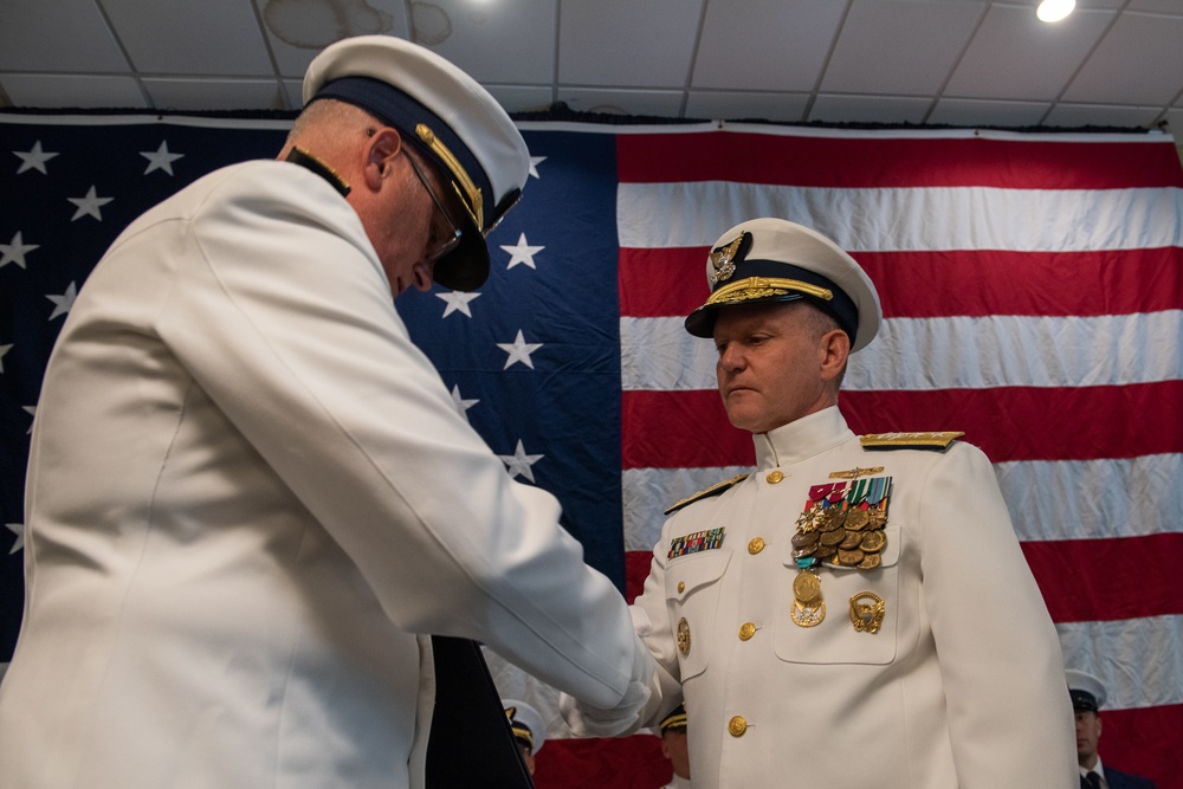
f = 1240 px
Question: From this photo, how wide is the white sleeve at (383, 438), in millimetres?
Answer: Roughly 149 millimetres.

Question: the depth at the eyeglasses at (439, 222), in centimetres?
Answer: Roughly 131.7 centimetres.

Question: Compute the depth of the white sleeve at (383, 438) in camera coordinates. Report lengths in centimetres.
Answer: Roughly 100.6 centimetres.

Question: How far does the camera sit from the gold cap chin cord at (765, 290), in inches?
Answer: Roughly 71.6 inches.

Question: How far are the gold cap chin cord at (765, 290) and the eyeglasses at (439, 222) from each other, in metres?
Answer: Roughly 0.654 metres.

